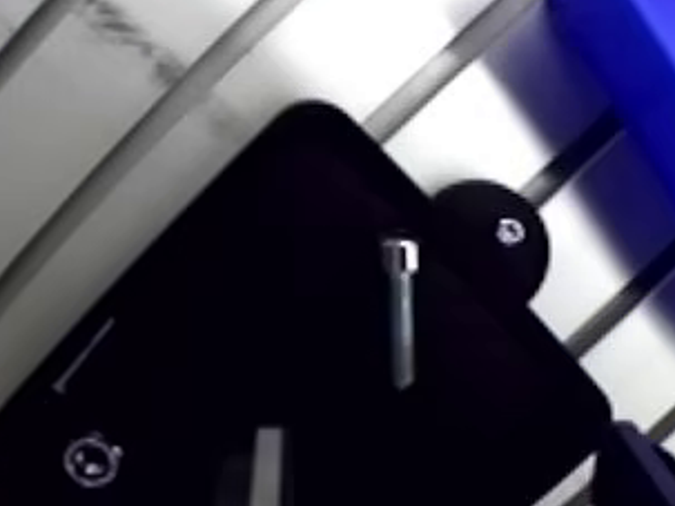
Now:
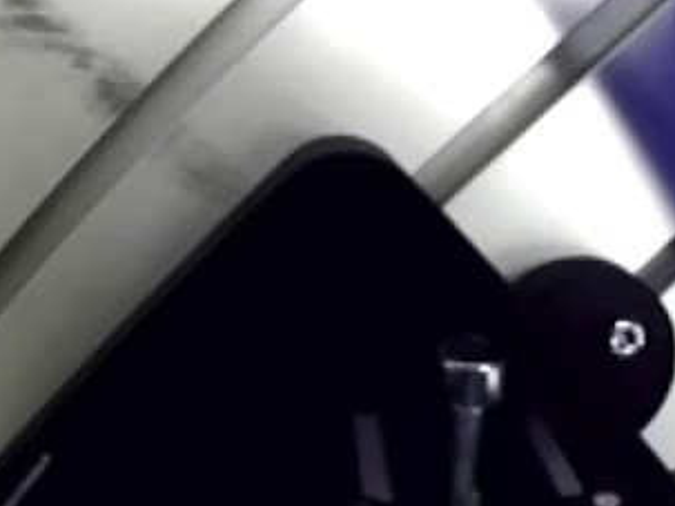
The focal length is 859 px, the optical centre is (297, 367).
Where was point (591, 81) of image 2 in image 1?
[479, 62]
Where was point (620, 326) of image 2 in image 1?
[504, 223]
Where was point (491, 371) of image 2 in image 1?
[409, 246]
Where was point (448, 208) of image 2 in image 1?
[386, 147]
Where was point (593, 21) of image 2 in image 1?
[481, 23]
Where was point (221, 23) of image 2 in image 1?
[238, 26]
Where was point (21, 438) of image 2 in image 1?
[96, 302]
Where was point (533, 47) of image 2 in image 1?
[439, 42]
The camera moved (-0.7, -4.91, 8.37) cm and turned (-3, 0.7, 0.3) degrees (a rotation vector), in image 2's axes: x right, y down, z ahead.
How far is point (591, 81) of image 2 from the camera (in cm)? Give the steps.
Same point in image 1: (479, 62)
Lens distortion: too large to triangulate
Estimated depth: about 16.0 cm
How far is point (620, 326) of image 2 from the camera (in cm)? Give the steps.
Same point in image 1: (504, 223)
Lens distortion: too large to triangulate
Estimated depth: about 17.0 cm
